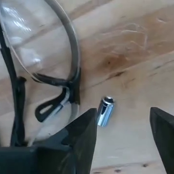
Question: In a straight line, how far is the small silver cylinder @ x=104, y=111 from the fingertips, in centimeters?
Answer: I'd put it at 2.2 cm.

